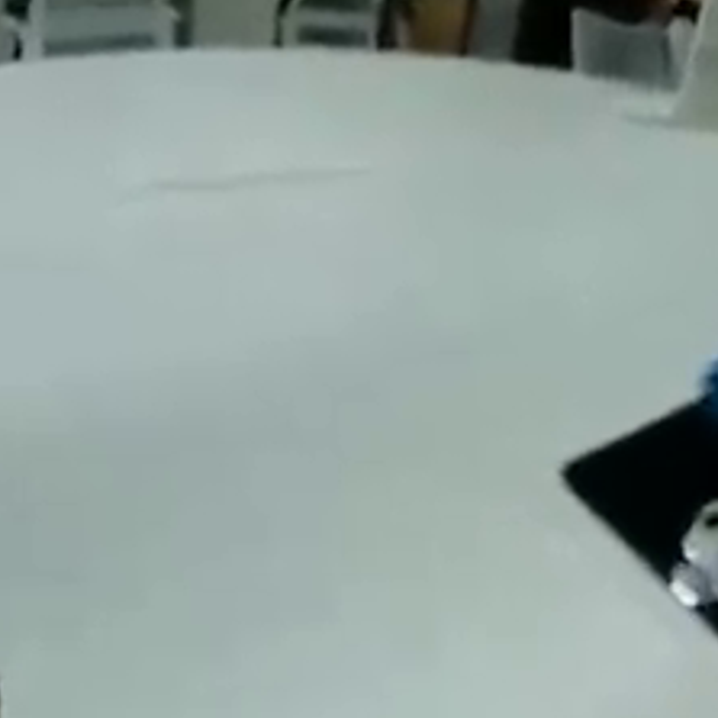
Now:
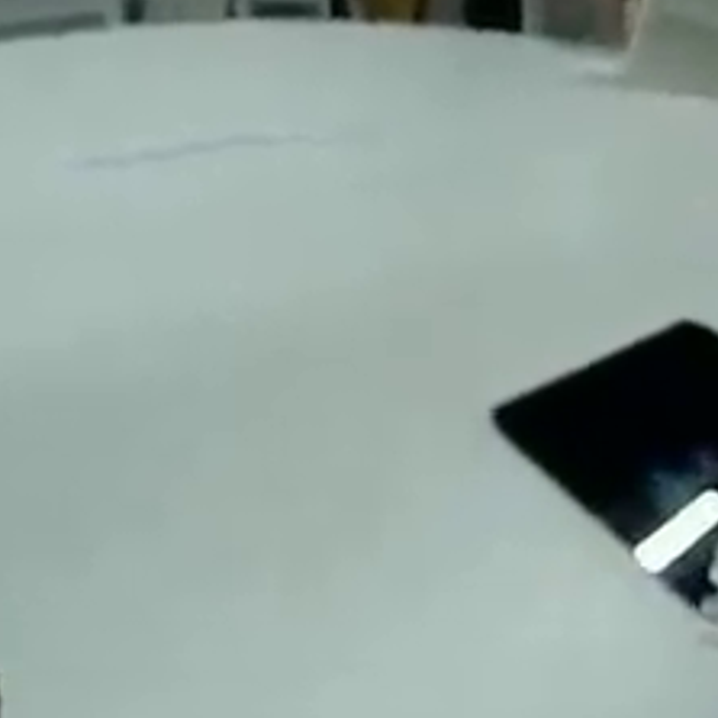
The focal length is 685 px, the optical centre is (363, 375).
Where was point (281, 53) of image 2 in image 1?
[328, 83]
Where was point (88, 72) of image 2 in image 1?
[137, 94]
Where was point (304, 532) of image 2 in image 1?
[347, 578]
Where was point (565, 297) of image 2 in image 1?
[608, 346]
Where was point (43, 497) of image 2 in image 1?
[87, 530]
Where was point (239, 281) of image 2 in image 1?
[288, 319]
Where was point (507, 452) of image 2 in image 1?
[549, 497]
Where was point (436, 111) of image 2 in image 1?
[483, 148]
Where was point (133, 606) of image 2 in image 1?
[175, 644]
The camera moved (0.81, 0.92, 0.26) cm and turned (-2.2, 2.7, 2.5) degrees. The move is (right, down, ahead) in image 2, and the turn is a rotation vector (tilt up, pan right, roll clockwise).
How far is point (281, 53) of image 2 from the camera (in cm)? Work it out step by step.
Match in image 1: (328, 83)
Lens distortion: too large to triangulate
Depth by eye ≈ 94.6 cm
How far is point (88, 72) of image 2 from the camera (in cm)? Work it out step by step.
Match in image 1: (137, 94)
Lens distortion: too large to triangulate
Depth by eye ≈ 77.8 cm
